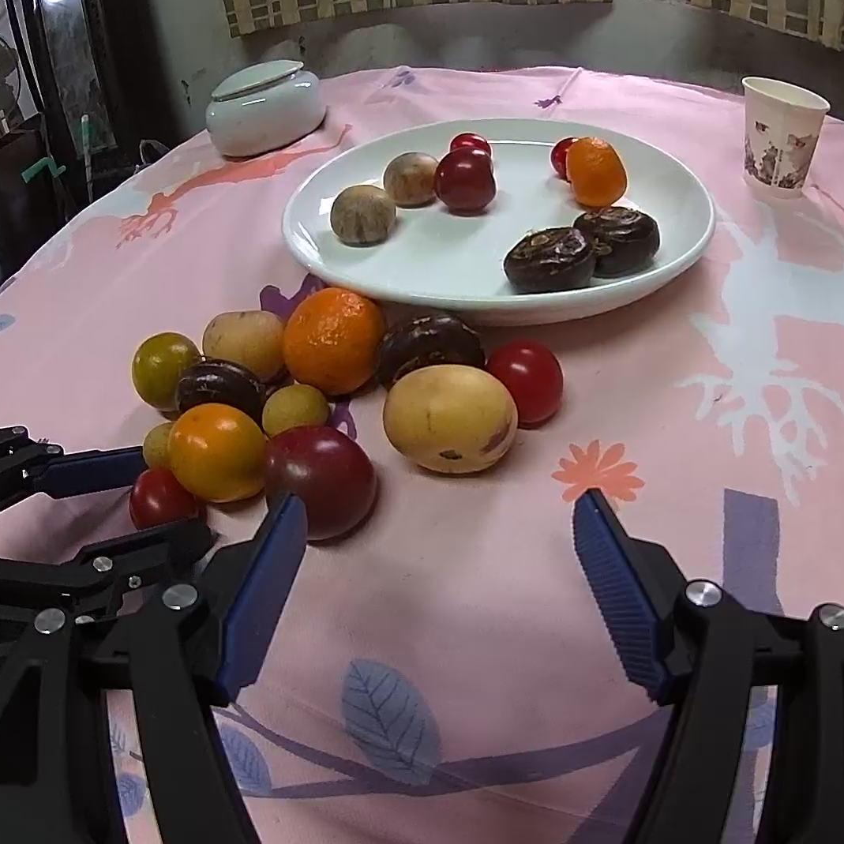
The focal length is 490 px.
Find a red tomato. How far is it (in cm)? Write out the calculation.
Pixel: (526, 366)
Opposite edges: (508, 343), (552, 415)
Size in pixels = sqrt((552 - 508)**2 + (415 - 343)**2) = 84 px
Real size ~ 3.2 cm
Distance = focal length * real size / size in pixels = 490 * 3.2 / 84 = 18.7 cm
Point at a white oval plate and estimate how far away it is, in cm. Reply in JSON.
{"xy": [438, 259], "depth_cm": 26.6}
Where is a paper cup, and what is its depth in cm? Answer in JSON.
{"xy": [785, 117], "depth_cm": 24.2}
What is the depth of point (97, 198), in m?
1.260
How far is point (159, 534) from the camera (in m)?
0.143
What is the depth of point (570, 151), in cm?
27.4
